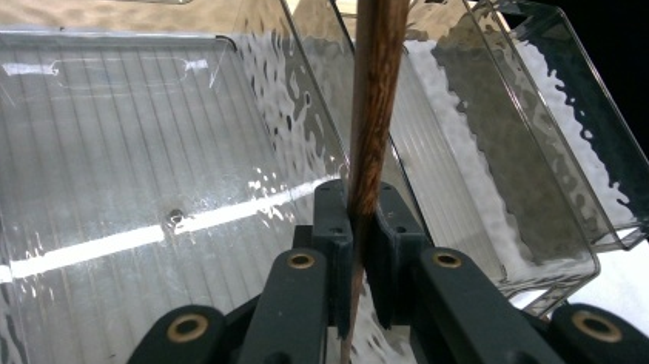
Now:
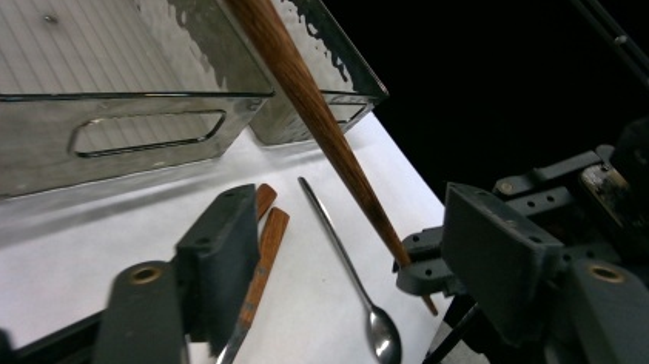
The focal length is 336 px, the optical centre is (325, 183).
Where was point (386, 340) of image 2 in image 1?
out of view
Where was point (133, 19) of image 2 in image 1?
[437, 135]
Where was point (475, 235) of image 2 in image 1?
on the gripper
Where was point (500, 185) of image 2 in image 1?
out of view
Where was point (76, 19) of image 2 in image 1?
[408, 152]
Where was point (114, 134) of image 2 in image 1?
hidden
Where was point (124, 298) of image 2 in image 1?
on the gripper
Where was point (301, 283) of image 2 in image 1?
out of view
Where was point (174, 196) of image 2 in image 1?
hidden
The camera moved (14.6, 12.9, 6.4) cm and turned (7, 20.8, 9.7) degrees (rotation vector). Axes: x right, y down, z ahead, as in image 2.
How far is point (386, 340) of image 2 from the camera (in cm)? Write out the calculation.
In image 1: out of view, so can't triangulate
Depth ≈ 27.6 cm
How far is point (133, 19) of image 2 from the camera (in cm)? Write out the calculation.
In image 1: (437, 135)
Lens distortion: small
With the camera's turn undone = (437, 135) rotated by (-7, -20.8, -9.7) degrees = (305, 171)
Shift in x = 305 − 133 = 172 px
Pixels from centre = 305 − 325 = -20 px
Depth = (focal length × move right − pixels from centre × move ahead) / shift = (336 × 14.6 − (-20) × 6.4) / 172 = (4905.6 − (-128)) / 172 = 5033.6 / 172 = 29.3 cm
